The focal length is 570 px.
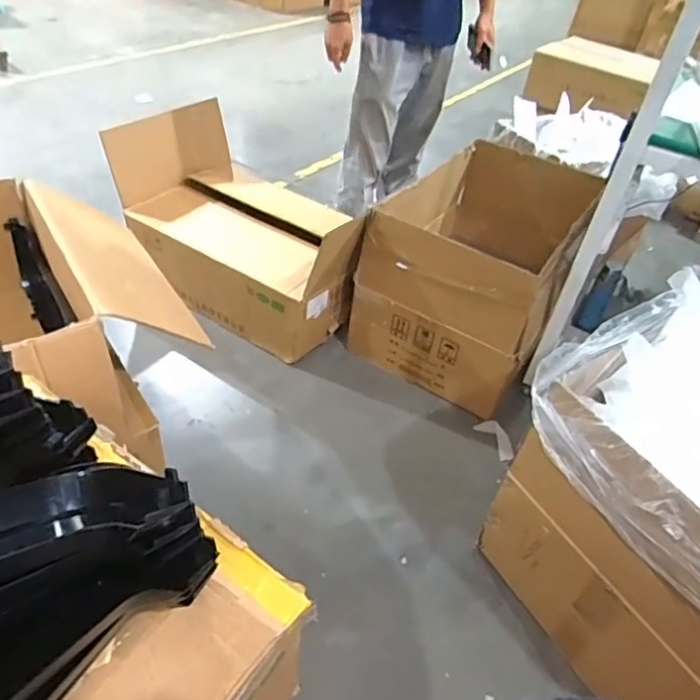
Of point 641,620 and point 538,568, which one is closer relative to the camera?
point 641,620

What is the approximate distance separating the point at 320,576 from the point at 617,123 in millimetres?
1869

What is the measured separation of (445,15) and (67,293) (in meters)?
1.292

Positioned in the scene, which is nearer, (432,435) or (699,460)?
(699,460)

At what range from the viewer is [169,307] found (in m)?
1.089

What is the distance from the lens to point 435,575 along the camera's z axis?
1.220m

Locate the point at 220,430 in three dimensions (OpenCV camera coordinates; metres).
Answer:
(-0.325, 0.203, 1.439)

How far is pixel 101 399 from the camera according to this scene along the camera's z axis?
935 millimetres

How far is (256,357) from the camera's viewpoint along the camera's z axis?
63.69 inches

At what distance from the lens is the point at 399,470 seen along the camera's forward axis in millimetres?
1422

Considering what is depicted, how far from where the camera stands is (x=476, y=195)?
1.920 meters

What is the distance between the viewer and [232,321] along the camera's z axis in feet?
5.535

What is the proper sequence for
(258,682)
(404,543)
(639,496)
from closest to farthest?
(258,682), (639,496), (404,543)

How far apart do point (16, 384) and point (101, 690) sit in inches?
11.96

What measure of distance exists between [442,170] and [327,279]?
516mm

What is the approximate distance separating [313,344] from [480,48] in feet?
3.354

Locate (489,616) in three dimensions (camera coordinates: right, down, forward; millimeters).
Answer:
(287, 548, 1178)

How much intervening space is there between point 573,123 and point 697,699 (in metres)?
1.715

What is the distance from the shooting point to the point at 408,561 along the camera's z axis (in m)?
1.229

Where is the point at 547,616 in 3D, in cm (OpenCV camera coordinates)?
(38.4, 51.6, 111.0)

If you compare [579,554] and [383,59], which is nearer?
[579,554]

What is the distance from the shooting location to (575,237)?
1388 mm

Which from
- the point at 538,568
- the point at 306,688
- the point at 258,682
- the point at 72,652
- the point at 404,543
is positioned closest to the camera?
the point at 72,652
